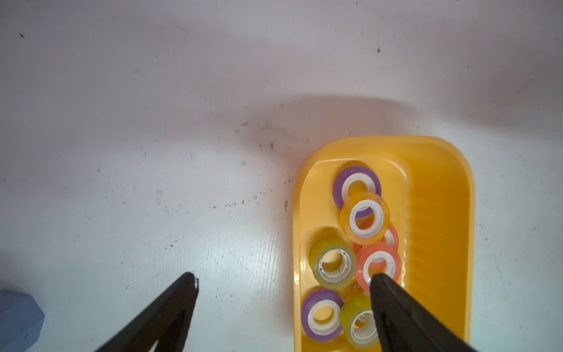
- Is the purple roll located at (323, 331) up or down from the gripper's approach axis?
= down
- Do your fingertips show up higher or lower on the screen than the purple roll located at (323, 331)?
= higher
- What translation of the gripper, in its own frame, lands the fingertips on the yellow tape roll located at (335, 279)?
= right by 5.9 cm, then down by 10.8 cm, then forward by 8.2 cm
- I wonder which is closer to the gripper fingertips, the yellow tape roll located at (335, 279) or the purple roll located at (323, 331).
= yellow tape roll
